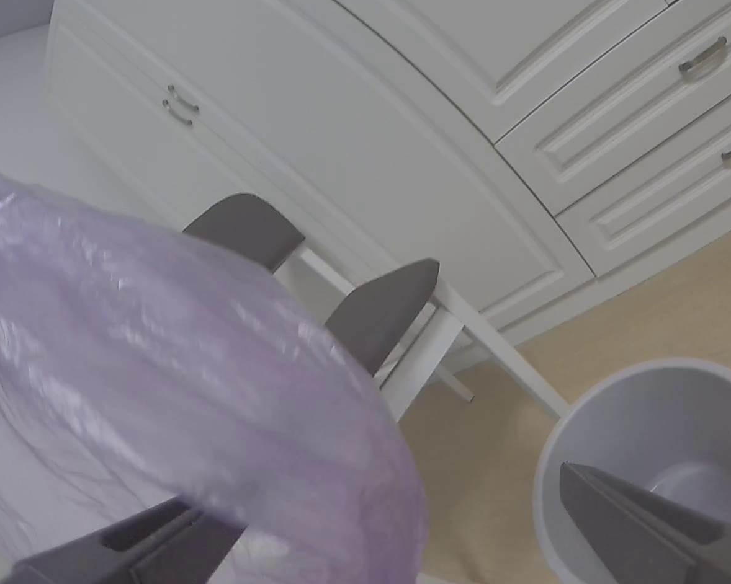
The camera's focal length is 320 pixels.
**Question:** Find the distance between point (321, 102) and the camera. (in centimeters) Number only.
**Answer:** 58.6

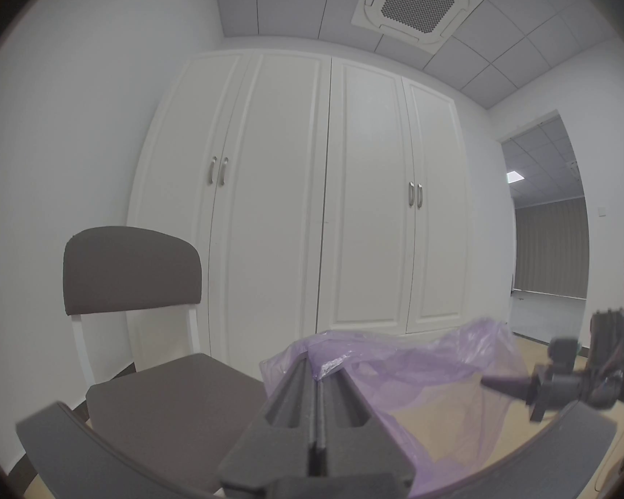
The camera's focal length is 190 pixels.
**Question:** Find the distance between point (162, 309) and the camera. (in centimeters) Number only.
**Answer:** 57.5

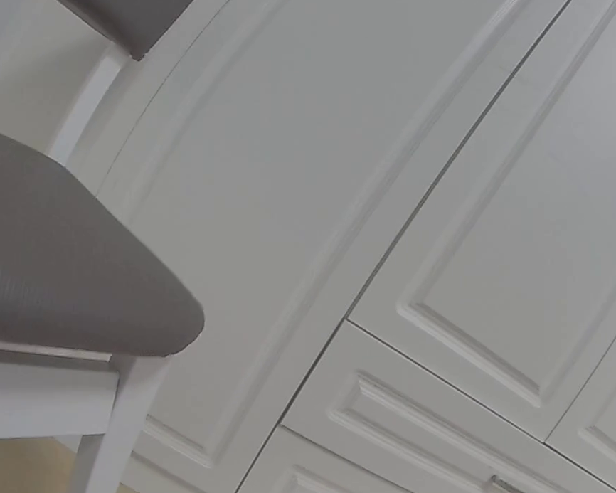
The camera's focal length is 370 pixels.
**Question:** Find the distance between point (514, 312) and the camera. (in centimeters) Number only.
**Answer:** 48.2

